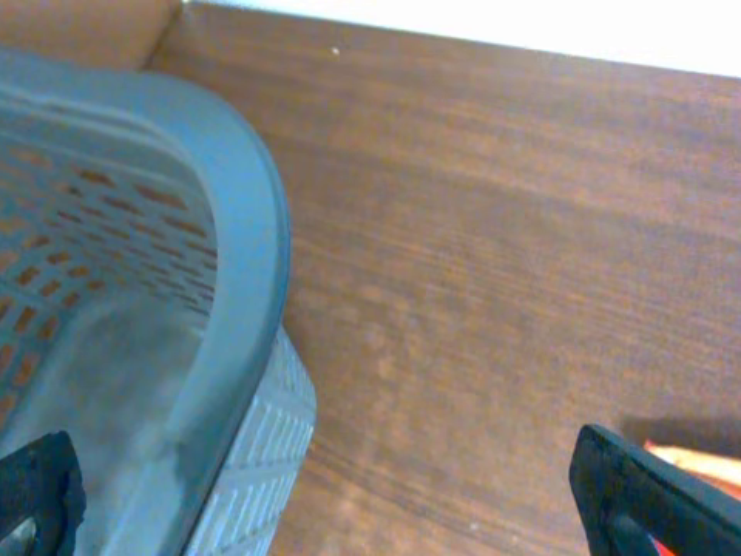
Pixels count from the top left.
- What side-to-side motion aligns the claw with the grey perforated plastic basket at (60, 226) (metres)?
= 0.170 left
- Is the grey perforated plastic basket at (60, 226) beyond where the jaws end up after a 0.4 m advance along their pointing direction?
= No
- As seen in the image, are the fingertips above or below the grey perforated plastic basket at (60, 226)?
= Below
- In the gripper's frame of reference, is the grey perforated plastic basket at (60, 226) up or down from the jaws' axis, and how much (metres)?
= 0.036 down
